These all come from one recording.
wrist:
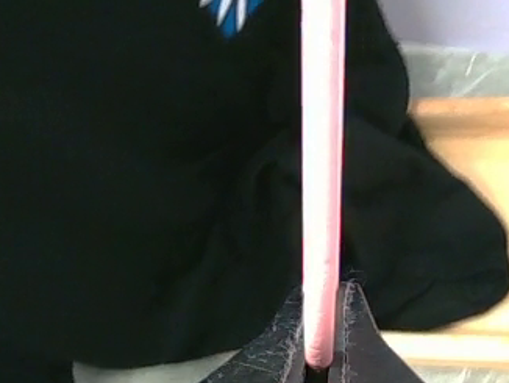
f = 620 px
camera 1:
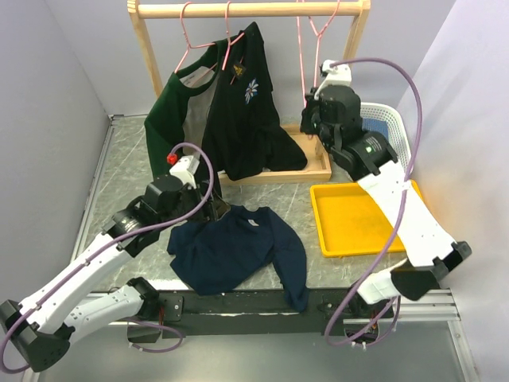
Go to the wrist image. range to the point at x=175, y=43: 0.416 m.
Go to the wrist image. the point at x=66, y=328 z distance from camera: 0.397 m.
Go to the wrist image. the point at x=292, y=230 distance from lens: 0.457 m.
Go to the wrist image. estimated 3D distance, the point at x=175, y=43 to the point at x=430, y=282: 0.283 m.
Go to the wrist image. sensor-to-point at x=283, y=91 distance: 0.524 m.
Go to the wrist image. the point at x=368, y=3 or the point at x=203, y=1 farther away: The point at x=368, y=3.
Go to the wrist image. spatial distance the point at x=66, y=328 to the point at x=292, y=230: 0.166 m.
